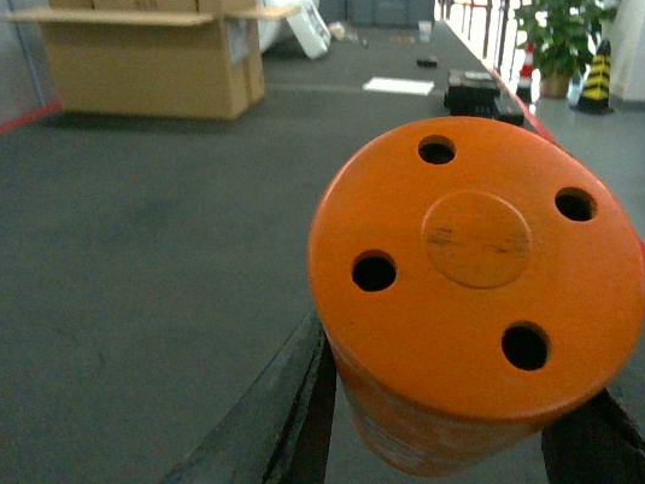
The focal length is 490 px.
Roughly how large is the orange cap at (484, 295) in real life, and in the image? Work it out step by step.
Physical span: about 4.8 cm
Edges: (426, 120), (530, 433)
Span in pixels = sqrt((530 - 426)^2 + (433 - 120)^2) = 330 px
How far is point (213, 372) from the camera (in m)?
0.48
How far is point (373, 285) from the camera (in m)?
0.07
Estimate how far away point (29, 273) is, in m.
0.62
